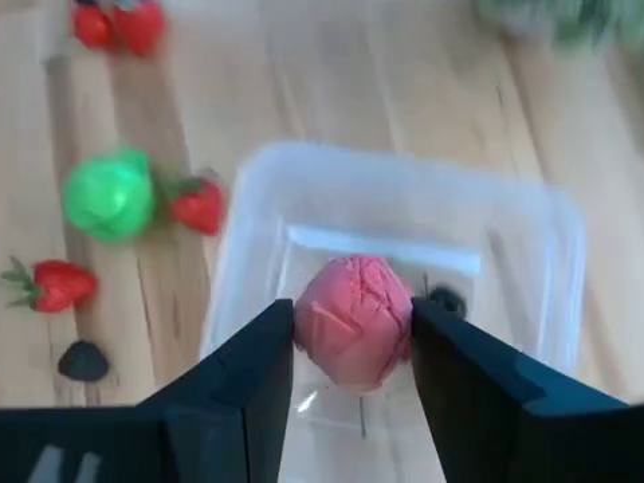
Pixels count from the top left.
What is the position of the dark berry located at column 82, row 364 expressed in the camera frame? Axes: x forward, y left, z up. Answer in cm.
Answer: (24.9, 13.3, -6.9)
What is the 3D position of the pink ball relative to the camera, given as x, y, z in cm with axes x forward, y left, z up?
Answer: (9.8, -0.9, -1.4)
